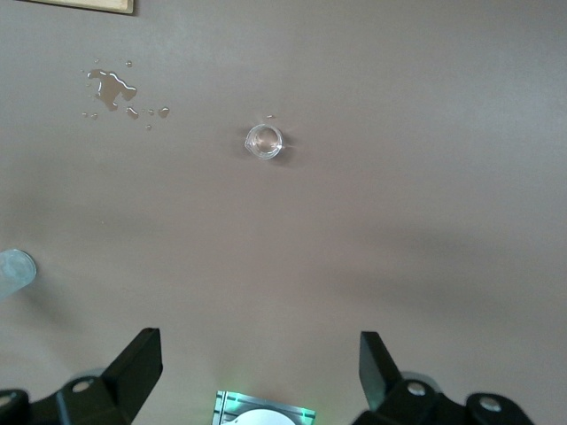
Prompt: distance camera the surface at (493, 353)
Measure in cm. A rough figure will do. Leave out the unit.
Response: 60

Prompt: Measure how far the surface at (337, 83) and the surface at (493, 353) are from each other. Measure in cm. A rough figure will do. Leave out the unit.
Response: 54

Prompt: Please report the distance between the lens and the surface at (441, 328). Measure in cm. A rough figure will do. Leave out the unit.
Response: 60

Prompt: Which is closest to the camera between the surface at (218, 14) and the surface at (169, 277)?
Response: surface at (218, 14)

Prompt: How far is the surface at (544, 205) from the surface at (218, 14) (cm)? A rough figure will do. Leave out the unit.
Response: 57

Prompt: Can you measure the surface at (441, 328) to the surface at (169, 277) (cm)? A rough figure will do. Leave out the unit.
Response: 49

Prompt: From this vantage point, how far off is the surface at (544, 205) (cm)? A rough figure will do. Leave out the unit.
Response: 53

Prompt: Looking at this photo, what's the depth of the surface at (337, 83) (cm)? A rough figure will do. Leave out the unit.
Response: 50

